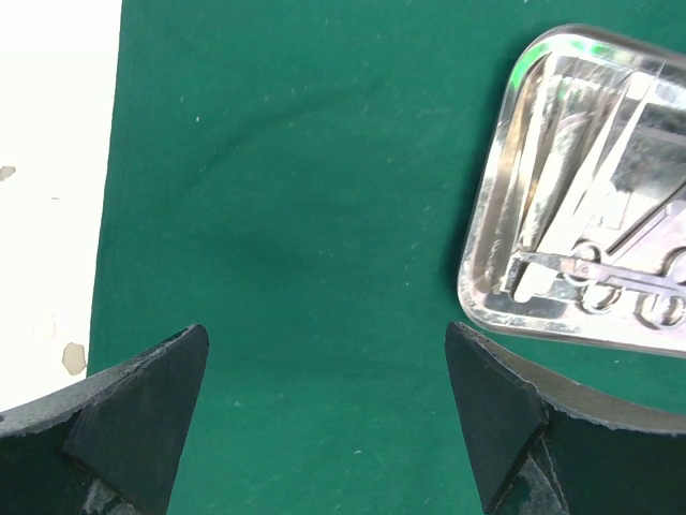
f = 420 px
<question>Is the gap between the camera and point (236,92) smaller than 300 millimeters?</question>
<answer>yes</answer>
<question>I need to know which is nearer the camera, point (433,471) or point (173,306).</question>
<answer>point (173,306)</answer>
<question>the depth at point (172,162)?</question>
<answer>approximately 200 millimeters</answer>
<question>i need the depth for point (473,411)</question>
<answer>approximately 117 millimeters</answer>
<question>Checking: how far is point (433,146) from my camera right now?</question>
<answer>approximately 217 millimeters</answer>
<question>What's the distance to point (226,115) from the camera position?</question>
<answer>approximately 198 millimeters</answer>
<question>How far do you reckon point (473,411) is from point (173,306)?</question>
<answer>approximately 163 millimeters</answer>
